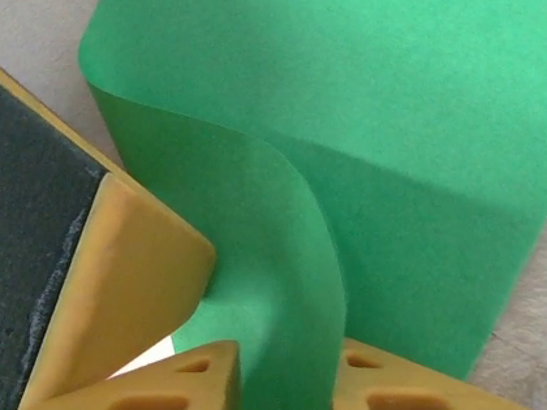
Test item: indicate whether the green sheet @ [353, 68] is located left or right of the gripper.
That's right.
